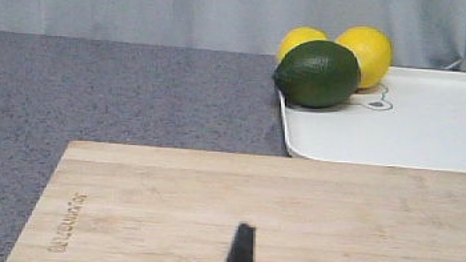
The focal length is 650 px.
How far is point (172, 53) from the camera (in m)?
0.80
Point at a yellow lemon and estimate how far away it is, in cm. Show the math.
Pixel: (370, 47)
Edges: (356, 27), (382, 78)
Size in pixels = √((382 − 356)² + (78 − 27)²) = 57 px
True size ≈ 6.5 cm
Distance = focal length × true size / size in pixels = 650 × 6.5 / 57 = 74.1 cm
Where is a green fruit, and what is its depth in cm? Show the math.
Pixel: (317, 75)
Edges: (274, 73), (360, 73)
Size in pixels = 360 − 274 = 86 px
True size ≈ 8.5 cm
Distance = focal length × true size / size in pixels = 650 × 8.5 / 86 = 64.2 cm
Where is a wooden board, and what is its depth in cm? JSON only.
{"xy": [125, 217], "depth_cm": 43.5}
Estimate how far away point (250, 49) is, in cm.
83.4
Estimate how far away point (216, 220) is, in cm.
44.1
